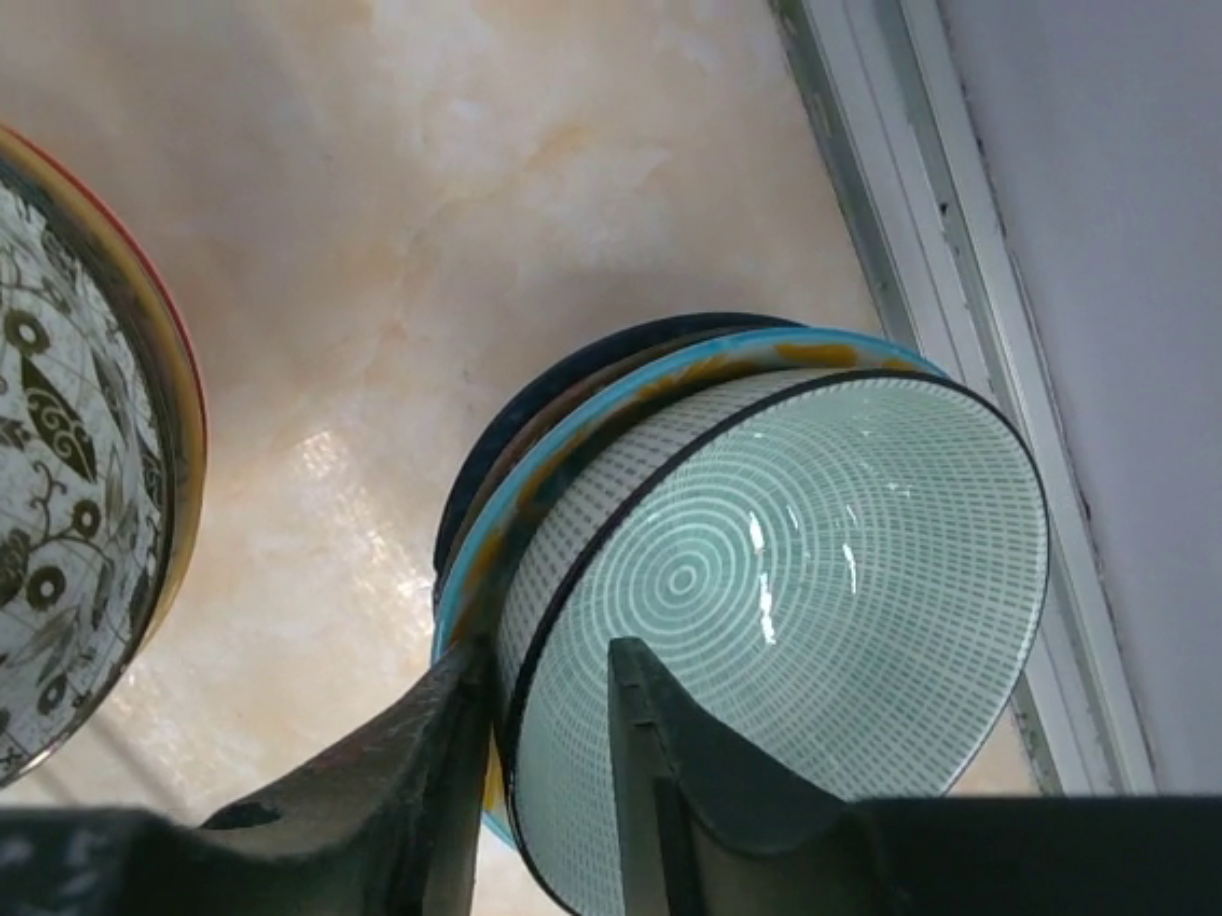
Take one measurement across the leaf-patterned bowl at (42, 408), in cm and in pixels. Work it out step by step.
Physical size ≈ 9.1 cm
Edge pixels: (43, 162), (43, 757)
Size in pixels = 757 − 162 = 595 px
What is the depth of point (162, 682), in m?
0.240
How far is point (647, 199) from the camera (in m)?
0.209
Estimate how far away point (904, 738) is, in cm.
17.8
